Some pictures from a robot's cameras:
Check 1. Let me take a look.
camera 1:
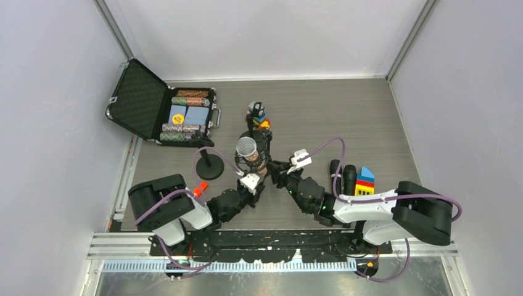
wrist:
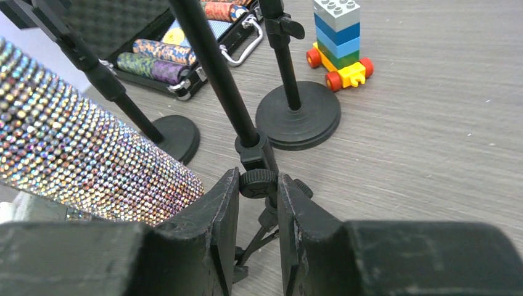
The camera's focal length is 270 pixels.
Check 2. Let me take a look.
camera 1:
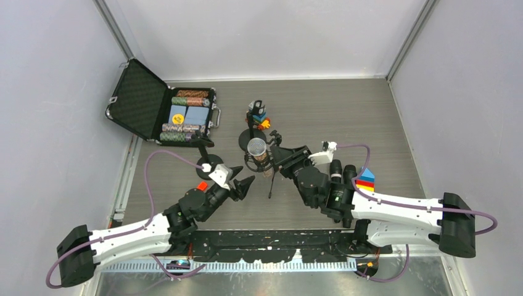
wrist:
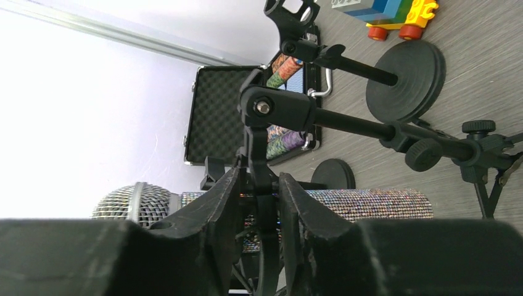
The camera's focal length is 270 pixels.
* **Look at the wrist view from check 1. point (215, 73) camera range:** 4.4 in
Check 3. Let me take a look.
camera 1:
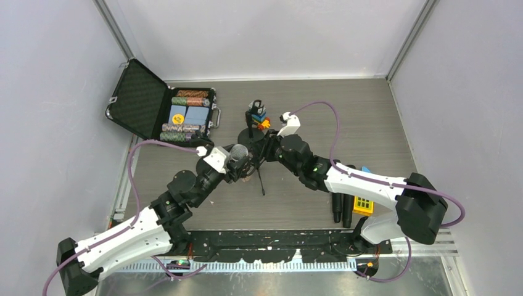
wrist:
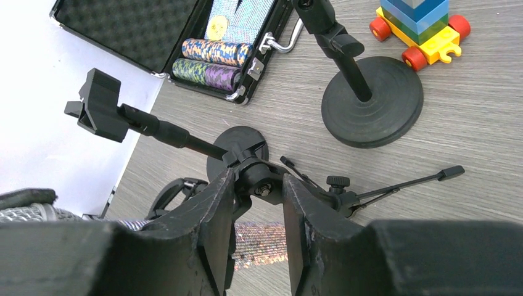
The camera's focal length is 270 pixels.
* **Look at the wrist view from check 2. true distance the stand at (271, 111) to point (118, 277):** 4.3 in
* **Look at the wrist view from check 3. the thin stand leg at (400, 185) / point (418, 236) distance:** 10.6 in
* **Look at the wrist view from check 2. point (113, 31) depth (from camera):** 29.2 in
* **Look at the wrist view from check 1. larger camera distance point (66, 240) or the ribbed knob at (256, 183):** The ribbed knob at (256, 183)
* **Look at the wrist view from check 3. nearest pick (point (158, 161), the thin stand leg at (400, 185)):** The thin stand leg at (400, 185)
